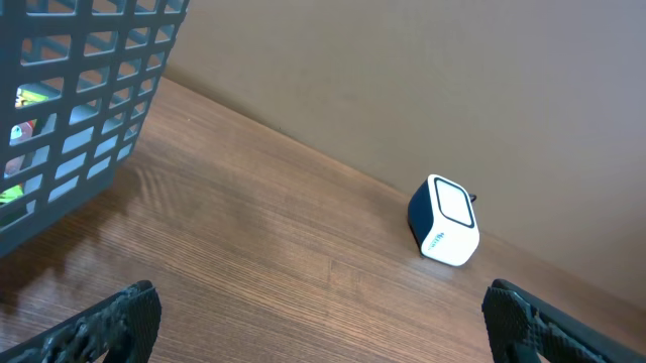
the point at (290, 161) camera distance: 546 mm.
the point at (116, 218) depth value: 297 mm.
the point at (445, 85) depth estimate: 563 mm.
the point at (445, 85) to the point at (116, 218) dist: 521 mm.
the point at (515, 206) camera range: 670 mm.
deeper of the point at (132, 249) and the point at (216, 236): The point at (216, 236).
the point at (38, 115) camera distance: 166 mm.
